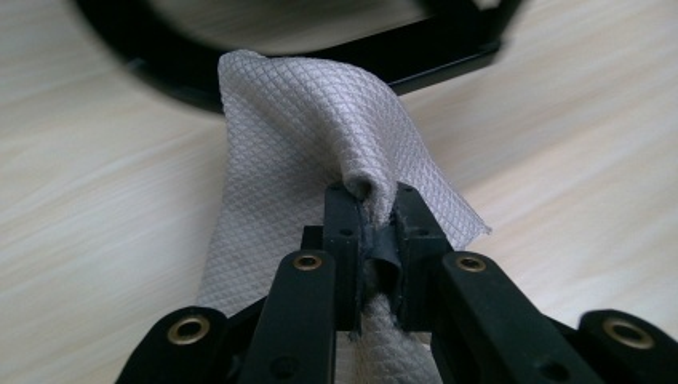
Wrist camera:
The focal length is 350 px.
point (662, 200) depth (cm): 19
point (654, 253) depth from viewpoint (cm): 18
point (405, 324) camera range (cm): 8
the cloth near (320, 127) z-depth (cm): 10
